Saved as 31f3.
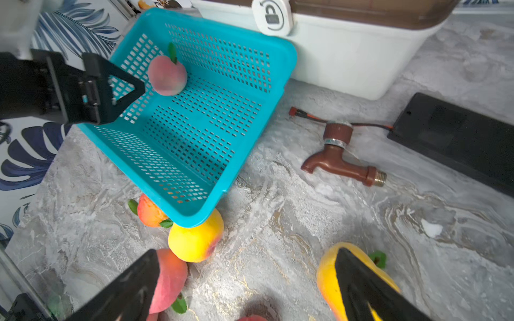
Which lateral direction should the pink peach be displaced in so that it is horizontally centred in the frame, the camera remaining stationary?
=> right
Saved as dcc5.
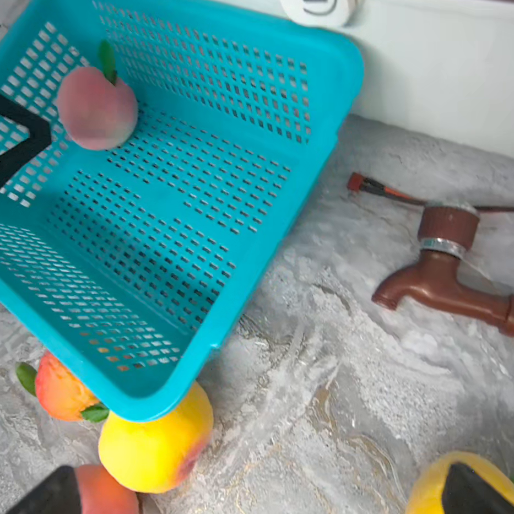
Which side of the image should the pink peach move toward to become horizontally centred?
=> right
